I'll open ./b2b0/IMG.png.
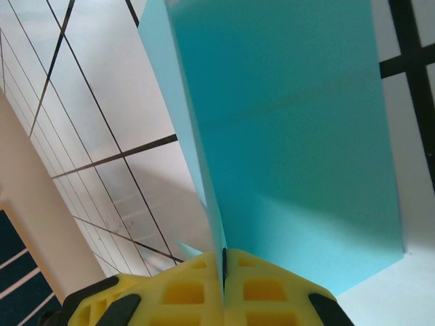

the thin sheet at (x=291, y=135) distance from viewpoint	91 mm
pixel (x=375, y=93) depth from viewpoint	68 mm
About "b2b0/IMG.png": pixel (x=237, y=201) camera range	129 mm
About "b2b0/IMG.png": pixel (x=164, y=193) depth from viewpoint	191 mm
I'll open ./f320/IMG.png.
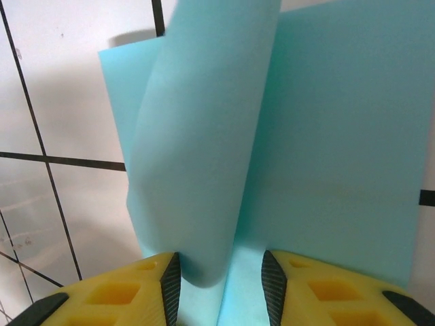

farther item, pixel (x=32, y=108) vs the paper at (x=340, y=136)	pixel (x=32, y=108)
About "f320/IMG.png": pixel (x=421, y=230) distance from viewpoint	66 mm
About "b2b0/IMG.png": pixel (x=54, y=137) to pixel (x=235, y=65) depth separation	289 mm
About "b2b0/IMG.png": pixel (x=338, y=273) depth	102 mm
